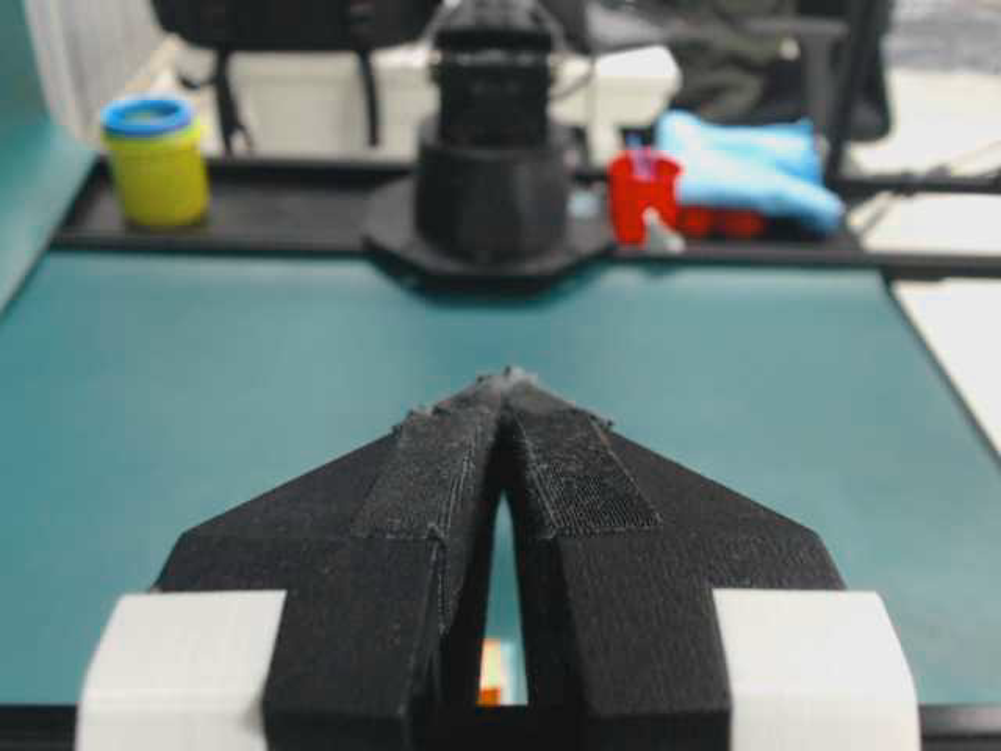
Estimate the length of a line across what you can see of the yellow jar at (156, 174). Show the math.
Physical size ≈ 11.2 cm
Endpoints: (145, 94), (164, 228)
Size in the image = √((164 - 145)² + (228 - 94)²) = 135 px
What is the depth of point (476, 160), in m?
0.692
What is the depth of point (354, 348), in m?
0.652
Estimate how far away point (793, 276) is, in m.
0.777
